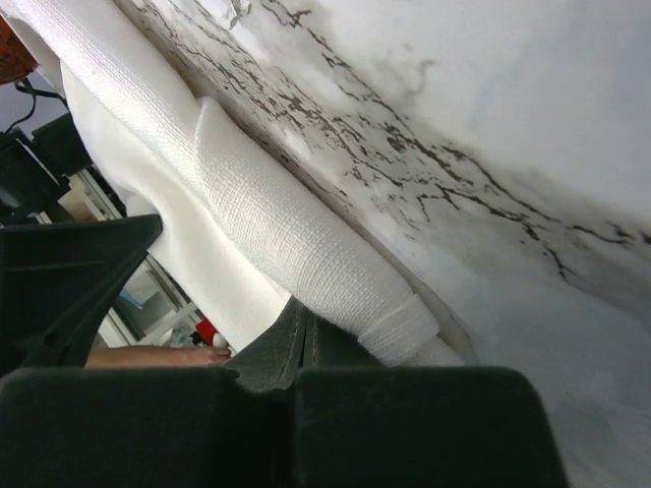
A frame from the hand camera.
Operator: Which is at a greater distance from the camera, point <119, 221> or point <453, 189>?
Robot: Point <119, 221>
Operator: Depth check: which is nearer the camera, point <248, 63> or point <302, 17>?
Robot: Point <302, 17>
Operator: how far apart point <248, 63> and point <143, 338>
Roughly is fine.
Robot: Around 227 cm
